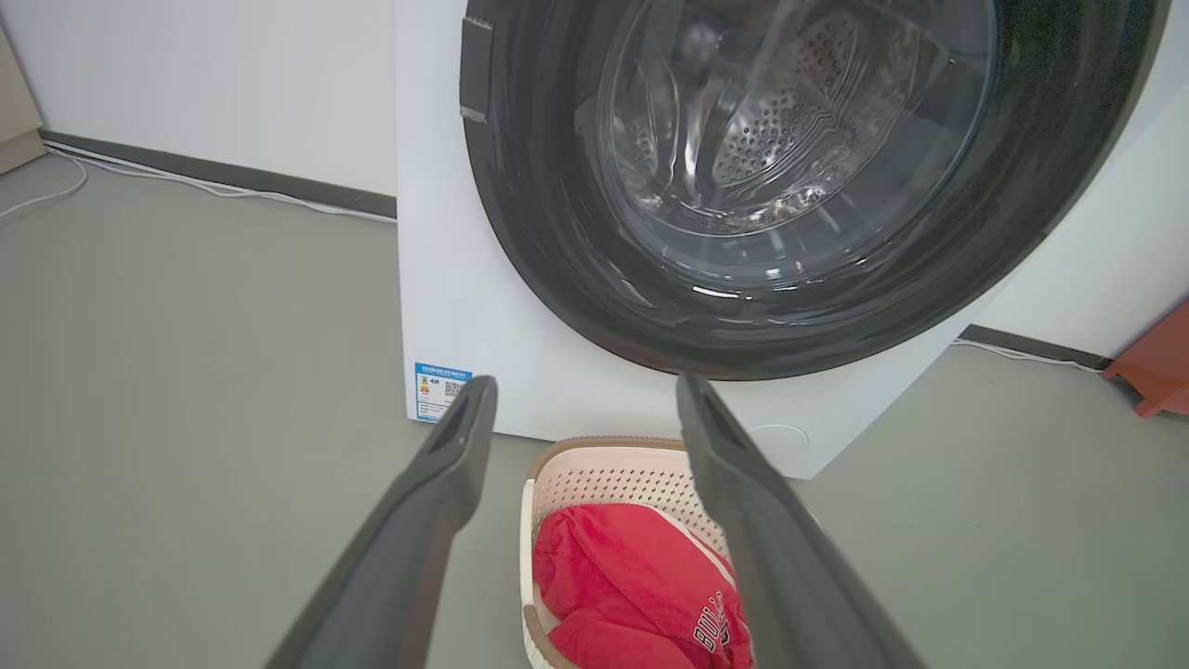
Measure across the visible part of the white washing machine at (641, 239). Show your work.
True size ~ 56.3 cm
Opposite edges: (399, 239), (1042, 239)
Apparent size = 1042 - 399 = 643 px
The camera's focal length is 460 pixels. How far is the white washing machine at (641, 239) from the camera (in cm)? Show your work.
Depth = focal length * true size / apparent size = 460 * 56.3 / 643 = 40.3 cm
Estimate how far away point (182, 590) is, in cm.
42.6
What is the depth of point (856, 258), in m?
0.420
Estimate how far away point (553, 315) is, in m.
0.468
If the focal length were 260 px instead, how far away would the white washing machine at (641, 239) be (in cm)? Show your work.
Depth = focal length * true size / apparent size = 260 * 56.3 / 643 = 22.8 cm
